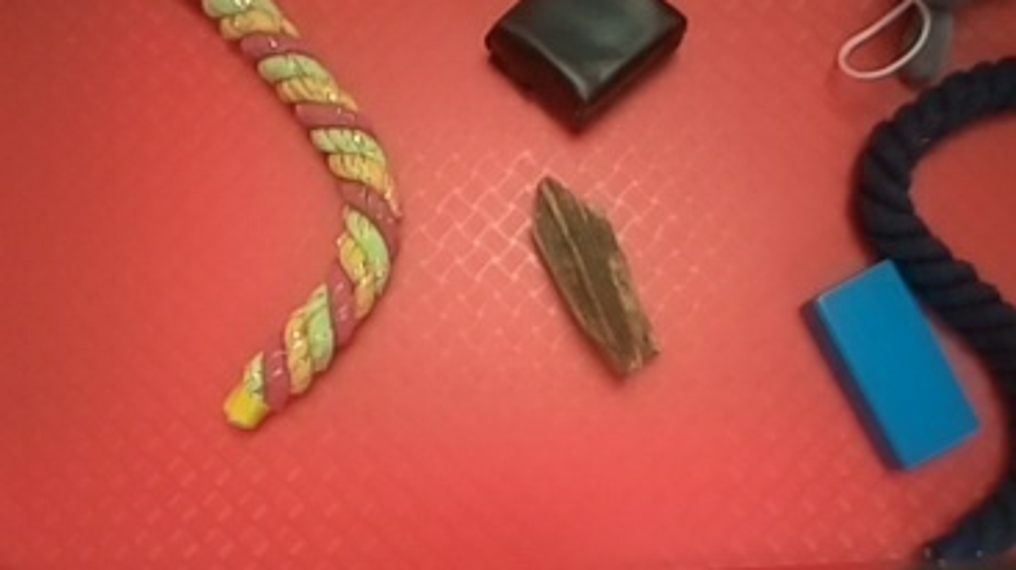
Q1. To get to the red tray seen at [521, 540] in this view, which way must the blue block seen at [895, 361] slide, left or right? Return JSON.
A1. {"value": "left"}

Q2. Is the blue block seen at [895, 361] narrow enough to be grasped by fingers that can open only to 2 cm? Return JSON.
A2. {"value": false}

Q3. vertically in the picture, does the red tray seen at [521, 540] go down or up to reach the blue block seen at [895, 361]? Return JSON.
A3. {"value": "up"}

